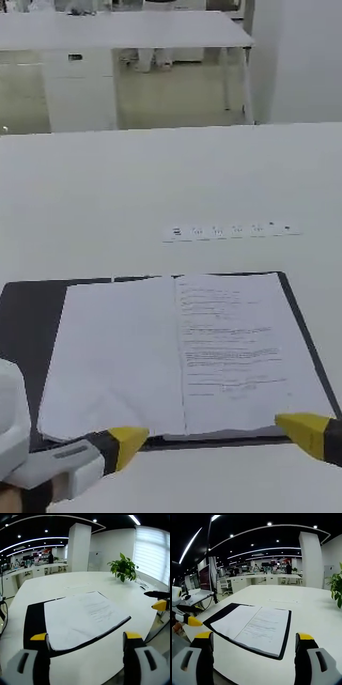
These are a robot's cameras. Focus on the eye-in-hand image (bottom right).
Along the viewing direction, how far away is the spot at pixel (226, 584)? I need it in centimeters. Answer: ~309.0 cm
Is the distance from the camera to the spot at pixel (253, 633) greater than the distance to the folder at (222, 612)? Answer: no
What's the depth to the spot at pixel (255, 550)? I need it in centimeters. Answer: ~442.0 cm
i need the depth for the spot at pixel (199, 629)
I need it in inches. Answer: ~12.7 in
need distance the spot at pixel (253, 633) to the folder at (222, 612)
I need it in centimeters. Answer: ~32.3 cm
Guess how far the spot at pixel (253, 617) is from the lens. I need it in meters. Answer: ~0.403 m
